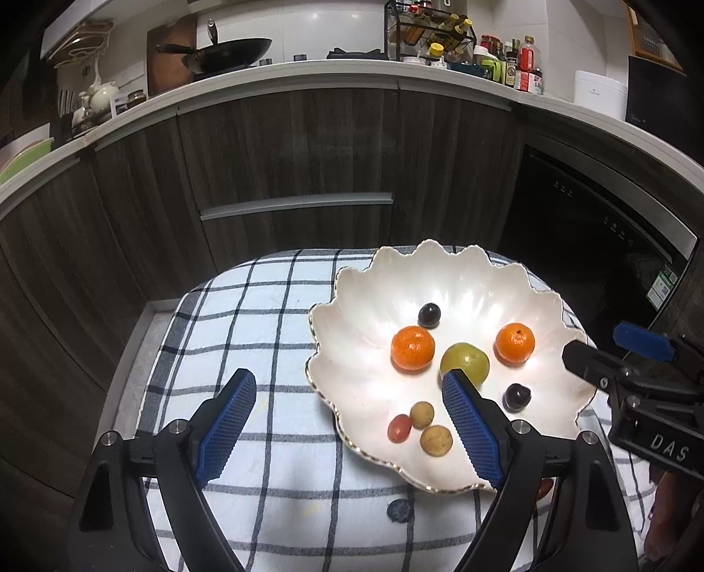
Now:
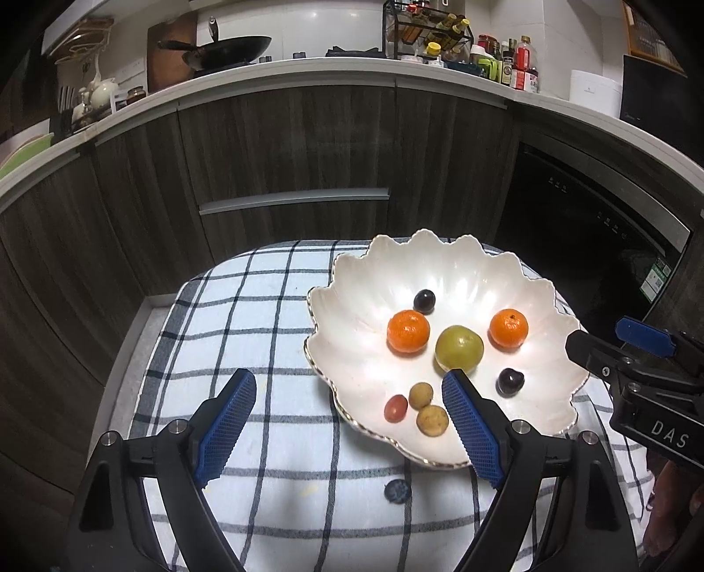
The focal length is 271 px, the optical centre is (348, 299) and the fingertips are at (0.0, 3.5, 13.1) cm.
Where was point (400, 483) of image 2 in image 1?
[403, 503]
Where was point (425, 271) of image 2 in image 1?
[430, 284]
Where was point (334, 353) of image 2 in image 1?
[336, 372]
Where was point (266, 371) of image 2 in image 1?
[267, 388]
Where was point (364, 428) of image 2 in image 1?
[366, 455]
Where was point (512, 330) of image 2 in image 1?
[518, 346]
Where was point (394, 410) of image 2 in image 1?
[397, 430]
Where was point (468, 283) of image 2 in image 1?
[474, 295]
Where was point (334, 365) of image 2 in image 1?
[336, 384]
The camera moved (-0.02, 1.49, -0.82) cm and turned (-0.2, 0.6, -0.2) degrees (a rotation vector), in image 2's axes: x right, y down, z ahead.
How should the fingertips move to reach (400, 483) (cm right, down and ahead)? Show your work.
Match in image 1: (403, 503)
Lens distortion: too large to triangulate
Estimated depth: about 17.1 cm
Right of the camera: about 4.0 cm
Down from the camera: about 14.2 cm
From the fingertips = (right, down, depth) - fingertips = (4.0, 14.2, 17.1) - (0.0, 3.5, 13.1) = (4.0, 10.7, 4.0) cm
Between the fingers? no
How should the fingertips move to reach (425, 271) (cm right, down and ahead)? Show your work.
Match in image 1: (430, 284)
Lens distortion: small
With the camera's turn undone = (430, 284) rotated by (0.2, -0.6, 0.2) degrees = (427, 283)
Shift in y = 283 - 271 = 12 px
Pixels from centre = 283 - 299 = -16 px
Depth = (focal length * move down - pixels from centre * move ahead) / shift = (271 * 1.49 - (-16) * (-0.82)) / 12 = (403.79 - 13.12) / 12 = 390.67 / 12 = 32.6 cm
Right of the camera: about 9.5 cm
Down from the camera: about -3.4 cm
From the fingertips = (right, down, depth) - fingertips = (9.5, -3.4, 32.6) - (0.0, 3.5, 13.1) = (9.5, -6.9, 19.5) cm
Between the fingers? no
